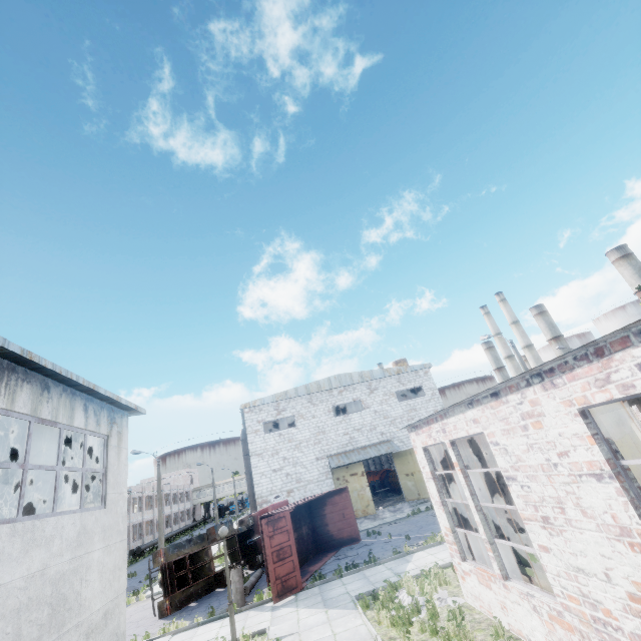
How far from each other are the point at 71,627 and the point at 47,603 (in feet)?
3.80

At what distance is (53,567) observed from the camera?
276 inches

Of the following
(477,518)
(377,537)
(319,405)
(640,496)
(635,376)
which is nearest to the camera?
(635,376)

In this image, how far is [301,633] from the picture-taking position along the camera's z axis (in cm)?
1015

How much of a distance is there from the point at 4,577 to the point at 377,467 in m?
53.4

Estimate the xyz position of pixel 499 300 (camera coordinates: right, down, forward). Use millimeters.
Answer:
(44276, -4837, 79375)

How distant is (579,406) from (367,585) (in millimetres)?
12080

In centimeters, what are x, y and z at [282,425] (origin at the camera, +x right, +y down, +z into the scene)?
(-489, 1363, 4175)

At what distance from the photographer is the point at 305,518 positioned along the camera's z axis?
19234mm

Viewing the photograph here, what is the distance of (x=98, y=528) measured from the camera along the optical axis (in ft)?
29.1

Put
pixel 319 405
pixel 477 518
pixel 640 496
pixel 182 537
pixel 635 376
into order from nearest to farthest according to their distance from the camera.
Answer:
1. pixel 635 376
2. pixel 640 496
3. pixel 477 518
4. pixel 319 405
5. pixel 182 537

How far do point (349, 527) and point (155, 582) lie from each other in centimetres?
1553

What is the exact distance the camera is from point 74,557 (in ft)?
25.3

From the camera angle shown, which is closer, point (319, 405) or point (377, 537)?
point (377, 537)

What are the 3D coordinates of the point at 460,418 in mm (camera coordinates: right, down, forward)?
(3491, 2440, 8008)

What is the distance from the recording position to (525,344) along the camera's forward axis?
7394cm

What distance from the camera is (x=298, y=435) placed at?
28.5 meters

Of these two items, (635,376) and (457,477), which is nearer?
(635,376)

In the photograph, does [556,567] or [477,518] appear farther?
[477,518]

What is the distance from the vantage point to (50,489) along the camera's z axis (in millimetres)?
10477

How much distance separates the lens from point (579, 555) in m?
5.30

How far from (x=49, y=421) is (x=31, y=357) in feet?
6.28

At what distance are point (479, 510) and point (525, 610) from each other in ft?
6.27
